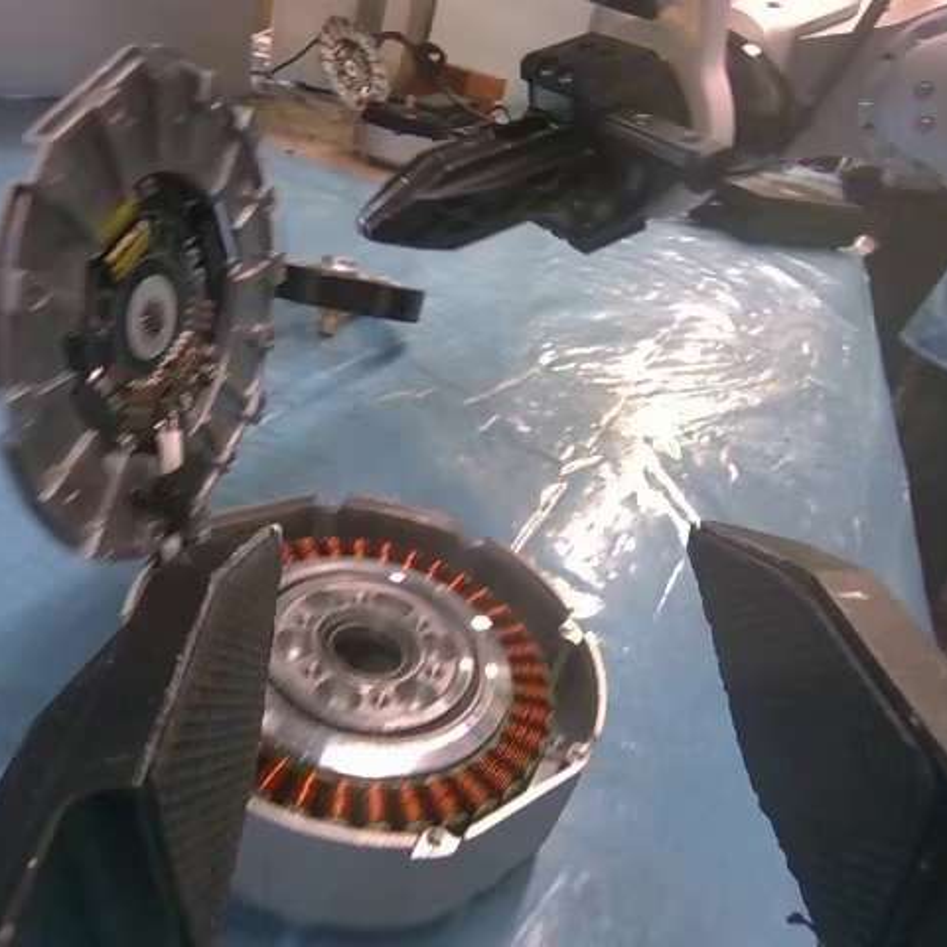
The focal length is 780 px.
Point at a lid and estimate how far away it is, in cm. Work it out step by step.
Location: (135, 265)
Edge pixels: (101, 557), (160, 47)
Span in the image = sqrt((160 - 101)^2 + (557 - 47)^2) = 513 px
Actual span: about 8.5 cm
Distance from the camera = focal length * actual span / span in the image = 780 * 8.5 / 513 = 12.9 cm
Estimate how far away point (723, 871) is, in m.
0.164
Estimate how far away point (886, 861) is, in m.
0.065
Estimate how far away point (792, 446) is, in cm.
36.5
